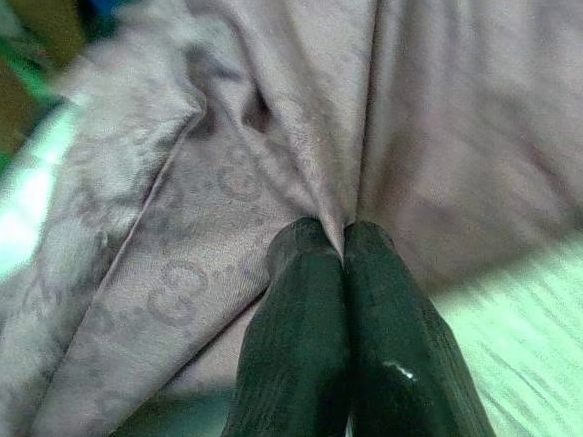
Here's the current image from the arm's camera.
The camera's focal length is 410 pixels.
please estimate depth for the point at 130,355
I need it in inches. 4.1 inches
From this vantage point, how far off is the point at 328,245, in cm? 8.0 centimeters
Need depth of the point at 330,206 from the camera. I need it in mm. 87 millimeters
